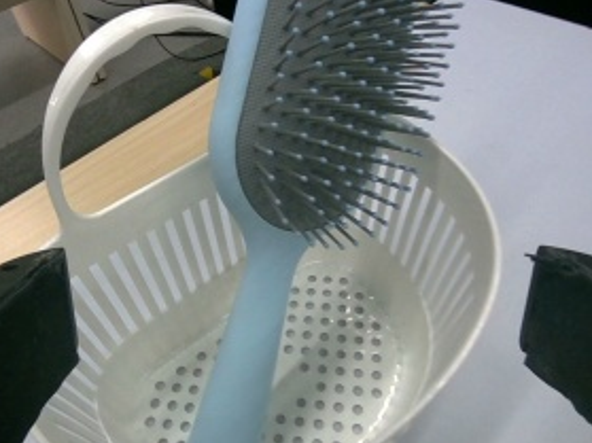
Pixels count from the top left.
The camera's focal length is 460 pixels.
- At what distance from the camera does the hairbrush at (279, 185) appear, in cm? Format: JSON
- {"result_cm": 14.5}
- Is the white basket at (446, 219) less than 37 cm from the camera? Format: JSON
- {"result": true}
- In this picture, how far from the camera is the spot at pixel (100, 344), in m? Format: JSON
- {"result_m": 0.185}
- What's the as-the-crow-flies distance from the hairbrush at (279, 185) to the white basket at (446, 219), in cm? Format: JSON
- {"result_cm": 6.8}
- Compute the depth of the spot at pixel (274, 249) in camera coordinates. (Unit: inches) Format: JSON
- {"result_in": 6.3}
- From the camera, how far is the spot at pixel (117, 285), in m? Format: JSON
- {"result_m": 0.181}
